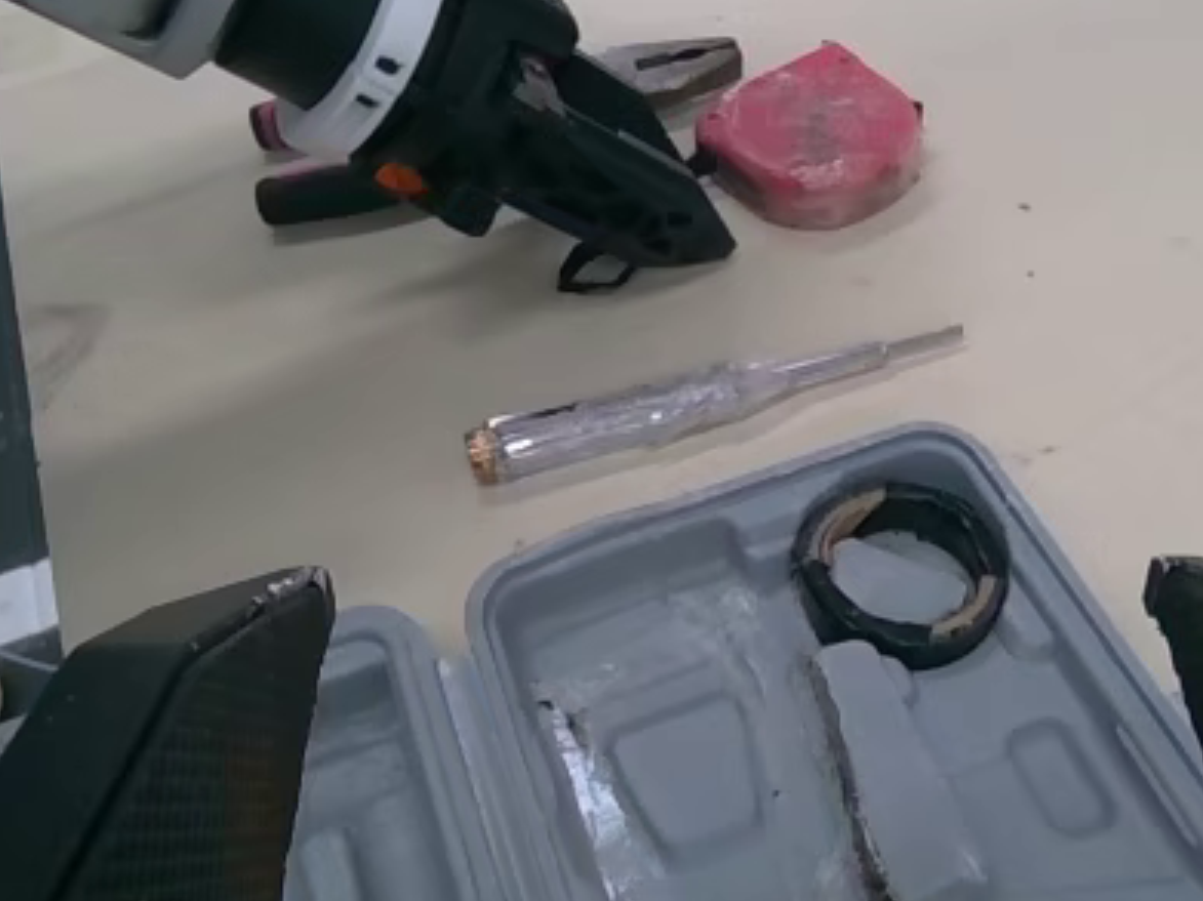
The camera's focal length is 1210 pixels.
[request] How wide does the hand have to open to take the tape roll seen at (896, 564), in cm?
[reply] 4.5 cm
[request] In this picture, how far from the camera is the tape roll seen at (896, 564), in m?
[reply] 0.264 m
